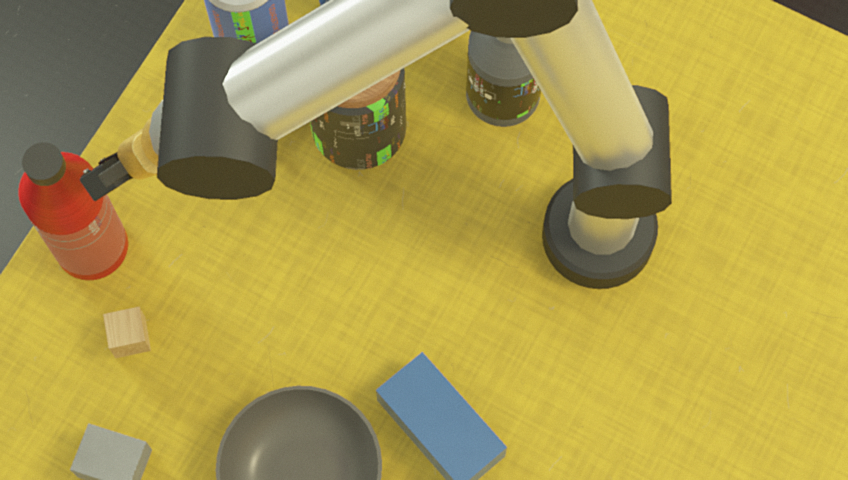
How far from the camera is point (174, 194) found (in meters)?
1.398

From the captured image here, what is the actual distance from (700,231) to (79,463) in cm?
54.8

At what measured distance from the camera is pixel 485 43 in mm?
1320

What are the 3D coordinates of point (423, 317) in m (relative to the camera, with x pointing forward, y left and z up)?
(1.360, 0.000, -0.065)

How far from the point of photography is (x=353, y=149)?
1.356 metres

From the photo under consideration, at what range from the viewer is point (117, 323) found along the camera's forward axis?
1328 millimetres

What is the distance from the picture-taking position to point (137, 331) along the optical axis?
1325 mm

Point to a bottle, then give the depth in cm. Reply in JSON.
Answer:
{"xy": [499, 82], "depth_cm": 133.5}

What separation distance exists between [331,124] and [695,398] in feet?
1.222

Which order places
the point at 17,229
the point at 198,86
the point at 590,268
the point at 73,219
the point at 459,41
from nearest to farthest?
the point at 198,86 → the point at 73,219 → the point at 590,268 → the point at 459,41 → the point at 17,229

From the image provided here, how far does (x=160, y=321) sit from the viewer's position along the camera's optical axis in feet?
4.459

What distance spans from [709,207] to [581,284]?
5.27 inches

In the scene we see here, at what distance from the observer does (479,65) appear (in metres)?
1.330

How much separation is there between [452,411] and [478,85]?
275 mm

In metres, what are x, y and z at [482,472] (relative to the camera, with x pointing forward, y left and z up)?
(1.299, -0.047, -0.185)

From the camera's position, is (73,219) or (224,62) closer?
(224,62)

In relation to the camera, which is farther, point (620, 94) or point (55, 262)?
point (55, 262)

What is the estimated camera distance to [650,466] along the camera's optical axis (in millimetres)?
1316
